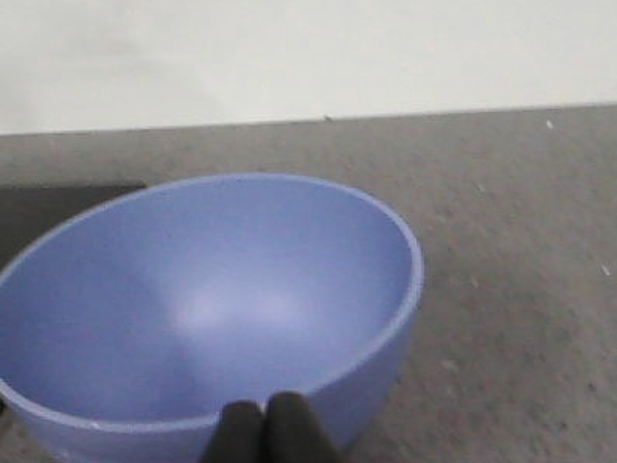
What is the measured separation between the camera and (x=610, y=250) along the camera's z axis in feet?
1.215

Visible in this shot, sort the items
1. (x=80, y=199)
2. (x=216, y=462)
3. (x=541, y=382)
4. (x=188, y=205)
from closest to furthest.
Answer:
(x=216, y=462) → (x=541, y=382) → (x=188, y=205) → (x=80, y=199)

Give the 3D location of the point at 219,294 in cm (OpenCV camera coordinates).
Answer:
(-3.9, 2.8, 33.1)

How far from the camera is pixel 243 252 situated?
0.331 m

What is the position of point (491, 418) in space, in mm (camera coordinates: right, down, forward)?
(67, 69, 285)

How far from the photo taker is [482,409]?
28.9 cm

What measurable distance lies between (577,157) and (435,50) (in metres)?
0.121

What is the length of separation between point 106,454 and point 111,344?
106mm

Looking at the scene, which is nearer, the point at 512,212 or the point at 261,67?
the point at 512,212

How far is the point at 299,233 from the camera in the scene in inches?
12.55

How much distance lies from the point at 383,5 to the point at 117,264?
0.914ft

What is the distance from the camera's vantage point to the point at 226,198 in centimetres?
32.3

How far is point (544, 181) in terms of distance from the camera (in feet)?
1.428

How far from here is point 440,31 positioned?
0.507 metres

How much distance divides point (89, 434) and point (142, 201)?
0.445 ft

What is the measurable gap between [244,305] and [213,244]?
30mm

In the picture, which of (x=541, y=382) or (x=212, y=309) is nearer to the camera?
(x=541, y=382)

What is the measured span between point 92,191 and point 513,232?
25.4 cm

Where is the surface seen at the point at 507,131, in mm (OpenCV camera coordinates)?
(126, -64, 496)

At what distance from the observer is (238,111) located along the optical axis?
0.554 metres

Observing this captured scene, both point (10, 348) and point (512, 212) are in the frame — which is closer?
point (10, 348)

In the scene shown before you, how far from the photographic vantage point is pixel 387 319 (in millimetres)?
270

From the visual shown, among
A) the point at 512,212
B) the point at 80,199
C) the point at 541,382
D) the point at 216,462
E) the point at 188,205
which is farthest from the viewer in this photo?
the point at 80,199
